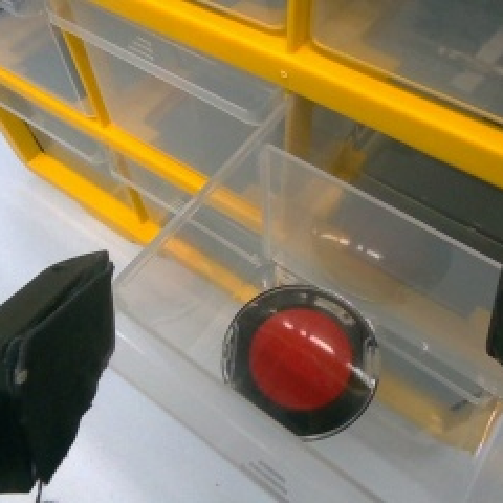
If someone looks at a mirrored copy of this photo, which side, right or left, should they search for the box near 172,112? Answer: right
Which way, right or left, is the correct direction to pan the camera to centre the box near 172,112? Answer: left
